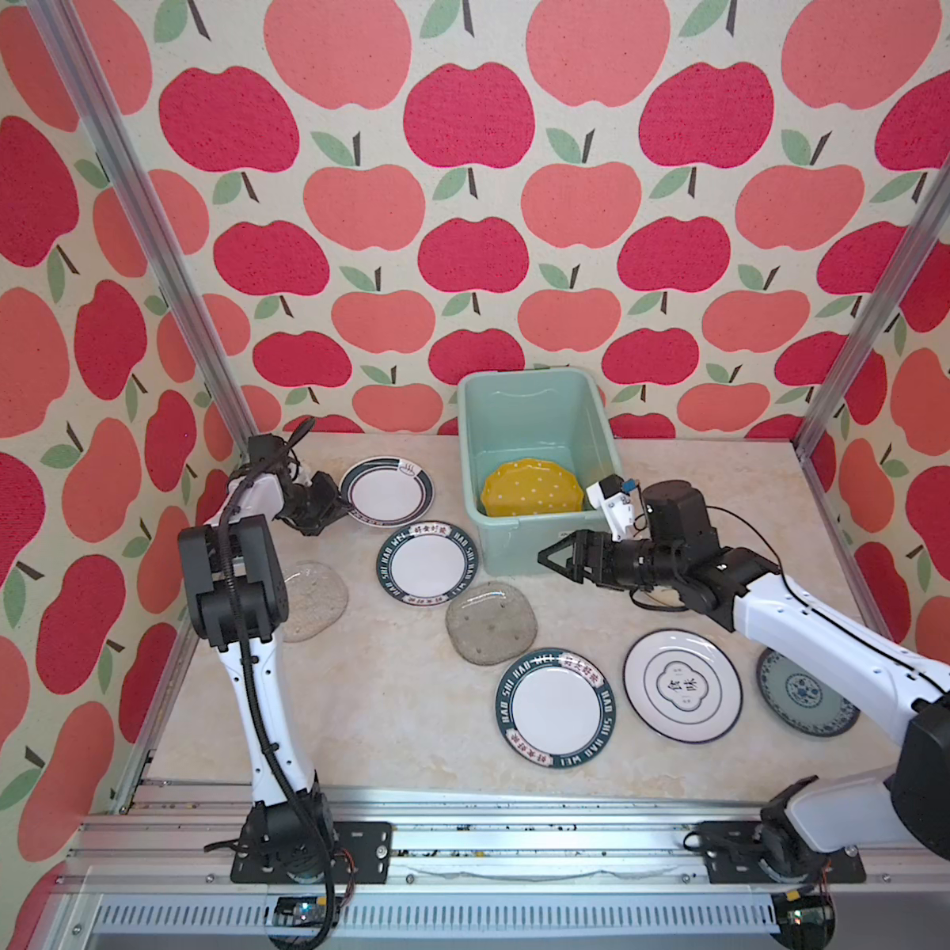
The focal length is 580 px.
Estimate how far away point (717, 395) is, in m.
1.186
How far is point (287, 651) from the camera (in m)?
0.936
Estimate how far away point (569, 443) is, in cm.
119.0
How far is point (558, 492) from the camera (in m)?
1.135
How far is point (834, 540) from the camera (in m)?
1.137
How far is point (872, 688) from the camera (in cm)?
47.3
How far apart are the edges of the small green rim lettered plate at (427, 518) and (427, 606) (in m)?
0.171
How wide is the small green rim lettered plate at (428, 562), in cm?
18.1
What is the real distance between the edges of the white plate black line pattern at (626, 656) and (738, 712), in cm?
17.8
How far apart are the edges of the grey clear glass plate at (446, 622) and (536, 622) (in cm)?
14.9
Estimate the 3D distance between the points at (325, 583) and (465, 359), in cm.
49.4
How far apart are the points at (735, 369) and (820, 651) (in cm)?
76.5
